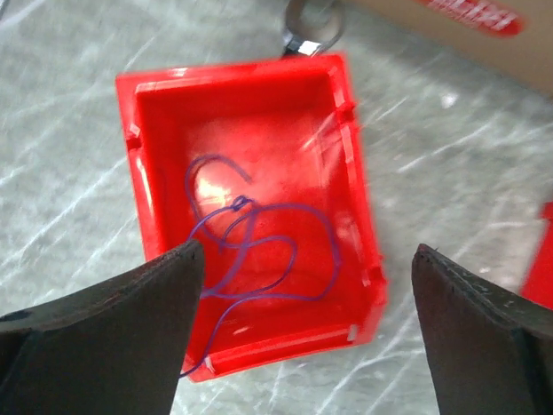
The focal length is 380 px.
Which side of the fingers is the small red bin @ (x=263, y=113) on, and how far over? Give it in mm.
Approximately 37 millimeters to the left.
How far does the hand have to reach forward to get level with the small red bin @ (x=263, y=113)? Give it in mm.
About 134 millimeters along the axis.
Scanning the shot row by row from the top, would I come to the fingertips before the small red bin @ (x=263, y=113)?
No.
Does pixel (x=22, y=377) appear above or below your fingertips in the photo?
In the photo, pixel (x=22, y=377) is below the fingertips.
